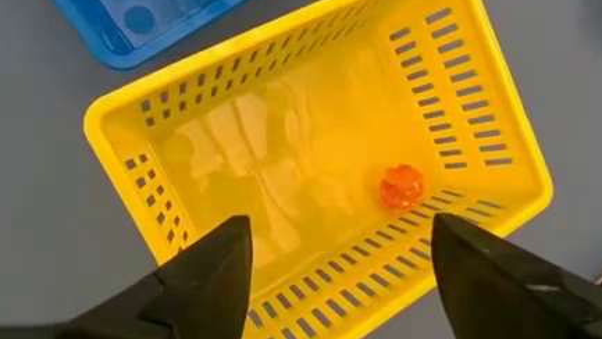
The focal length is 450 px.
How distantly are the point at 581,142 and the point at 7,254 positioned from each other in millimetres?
304

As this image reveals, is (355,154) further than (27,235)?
Yes

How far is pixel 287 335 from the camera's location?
0.187 meters

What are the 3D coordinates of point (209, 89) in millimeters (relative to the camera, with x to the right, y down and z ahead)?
(-37, -32, 180)

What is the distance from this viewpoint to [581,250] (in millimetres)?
273

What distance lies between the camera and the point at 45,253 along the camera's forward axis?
18.0cm

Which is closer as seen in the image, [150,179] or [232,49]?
[232,49]

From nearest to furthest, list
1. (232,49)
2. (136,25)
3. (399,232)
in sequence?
1. (232,49)
2. (136,25)
3. (399,232)

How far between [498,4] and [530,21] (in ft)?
0.077

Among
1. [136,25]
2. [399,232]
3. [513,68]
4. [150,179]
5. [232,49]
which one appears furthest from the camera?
[513,68]

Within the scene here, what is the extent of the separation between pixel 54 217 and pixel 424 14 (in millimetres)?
178

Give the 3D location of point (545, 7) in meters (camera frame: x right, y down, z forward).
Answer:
(0.142, -0.094, 0.260)

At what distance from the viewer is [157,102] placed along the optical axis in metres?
0.155

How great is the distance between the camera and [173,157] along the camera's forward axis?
0.195 meters

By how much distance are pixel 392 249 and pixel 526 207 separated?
0.192 ft

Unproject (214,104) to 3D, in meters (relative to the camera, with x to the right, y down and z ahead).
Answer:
(-0.038, -0.028, 0.198)

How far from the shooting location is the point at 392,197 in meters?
0.222

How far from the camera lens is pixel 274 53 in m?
0.178

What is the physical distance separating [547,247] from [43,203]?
0.264 metres

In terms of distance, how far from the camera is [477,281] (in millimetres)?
84

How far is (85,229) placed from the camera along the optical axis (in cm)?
18.5

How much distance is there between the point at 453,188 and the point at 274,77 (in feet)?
0.343
